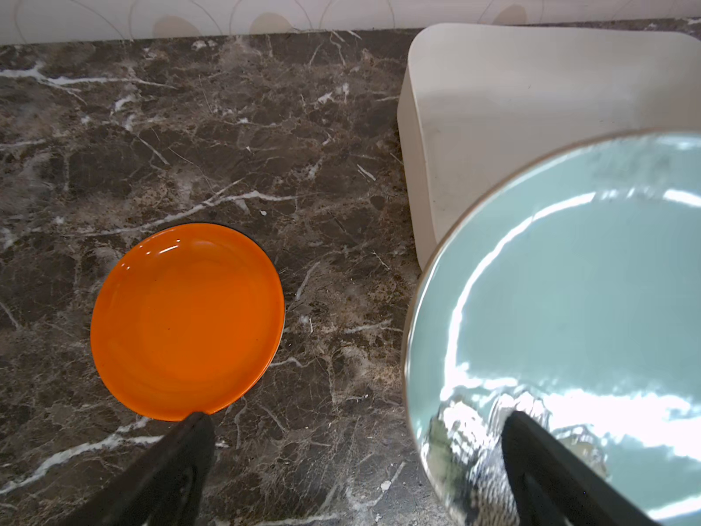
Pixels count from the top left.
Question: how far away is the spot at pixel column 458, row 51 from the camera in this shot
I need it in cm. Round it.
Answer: 31 cm

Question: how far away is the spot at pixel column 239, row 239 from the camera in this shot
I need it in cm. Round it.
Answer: 27 cm

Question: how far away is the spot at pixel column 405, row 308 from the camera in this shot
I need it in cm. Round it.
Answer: 30 cm

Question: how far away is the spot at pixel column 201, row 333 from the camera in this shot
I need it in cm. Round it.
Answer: 26 cm

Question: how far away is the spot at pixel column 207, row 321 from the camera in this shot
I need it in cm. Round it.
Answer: 26 cm

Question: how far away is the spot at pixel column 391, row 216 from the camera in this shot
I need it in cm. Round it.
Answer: 32 cm

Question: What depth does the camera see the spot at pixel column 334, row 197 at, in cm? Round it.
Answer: 32 cm

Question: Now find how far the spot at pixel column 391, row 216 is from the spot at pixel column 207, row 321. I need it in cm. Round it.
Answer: 20 cm

